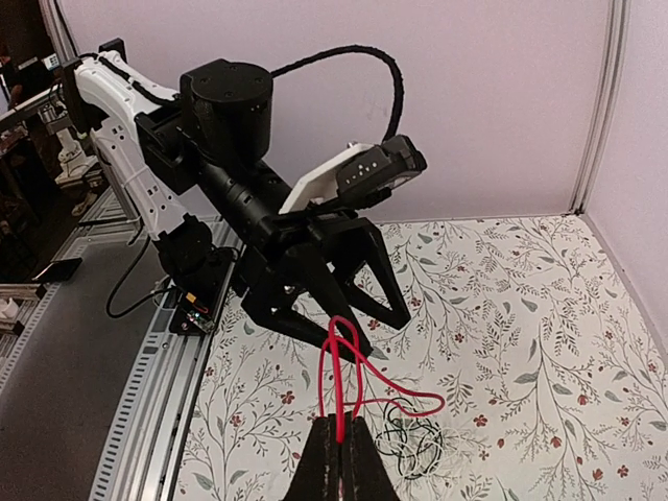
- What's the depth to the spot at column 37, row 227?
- 261.9 cm
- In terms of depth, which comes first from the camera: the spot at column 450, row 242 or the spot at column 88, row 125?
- the spot at column 88, row 125
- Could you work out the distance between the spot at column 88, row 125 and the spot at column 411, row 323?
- 53.8 cm
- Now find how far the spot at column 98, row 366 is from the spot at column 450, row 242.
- 66.0 cm
